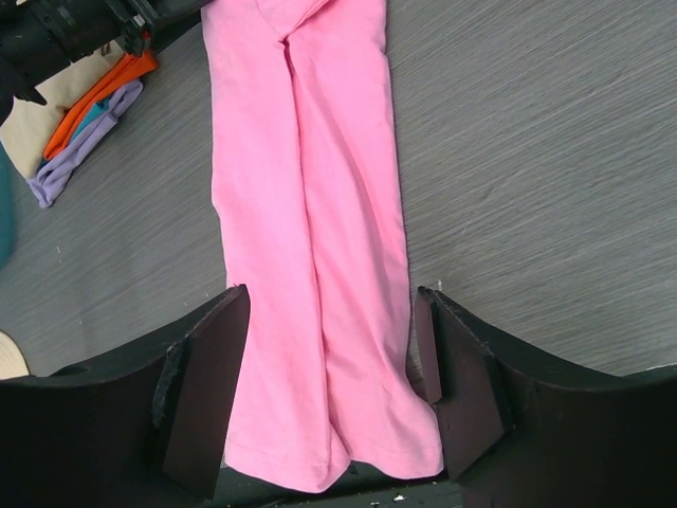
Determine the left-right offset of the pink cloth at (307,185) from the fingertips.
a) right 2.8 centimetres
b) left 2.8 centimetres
b) left 2.8 centimetres
